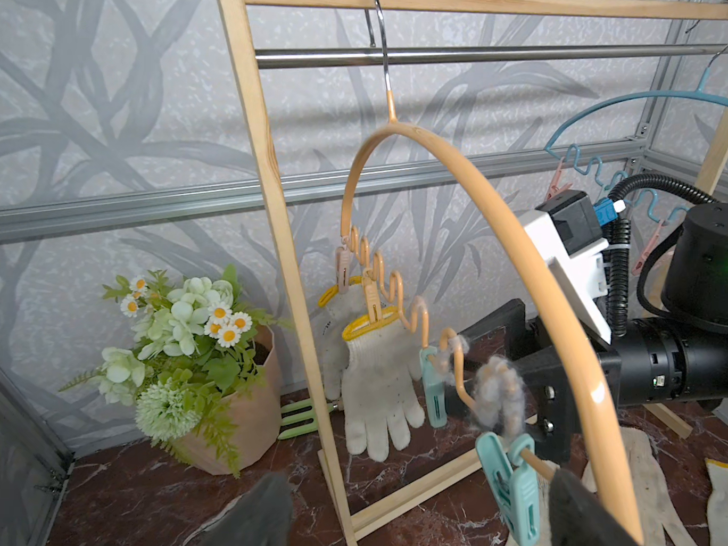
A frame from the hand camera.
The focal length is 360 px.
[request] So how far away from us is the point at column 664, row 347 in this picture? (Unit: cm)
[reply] Roughly 20.6 centimetres
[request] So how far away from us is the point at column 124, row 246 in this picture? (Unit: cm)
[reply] Roughly 57.2 centimetres
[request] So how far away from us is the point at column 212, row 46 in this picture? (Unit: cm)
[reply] Roughly 48.7 centimetres
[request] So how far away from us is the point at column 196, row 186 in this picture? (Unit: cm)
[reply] Roughly 53.8 centimetres
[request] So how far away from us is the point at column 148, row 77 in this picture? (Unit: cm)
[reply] Roughly 48.8 centimetres
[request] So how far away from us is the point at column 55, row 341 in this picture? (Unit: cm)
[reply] Roughly 60.6 centimetres
